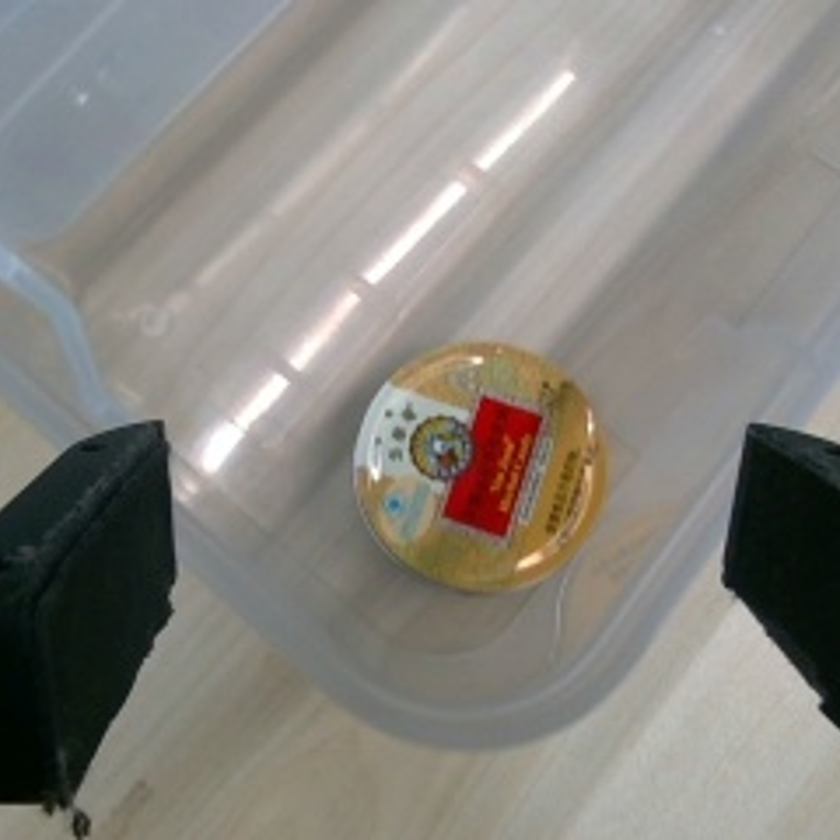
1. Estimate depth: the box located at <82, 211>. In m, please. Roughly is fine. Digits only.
0.26
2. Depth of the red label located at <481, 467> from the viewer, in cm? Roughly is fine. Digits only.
21
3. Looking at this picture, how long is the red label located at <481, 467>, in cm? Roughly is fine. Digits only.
4
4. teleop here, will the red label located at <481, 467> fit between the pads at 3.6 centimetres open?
yes
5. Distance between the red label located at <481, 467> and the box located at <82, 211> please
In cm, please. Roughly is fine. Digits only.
16
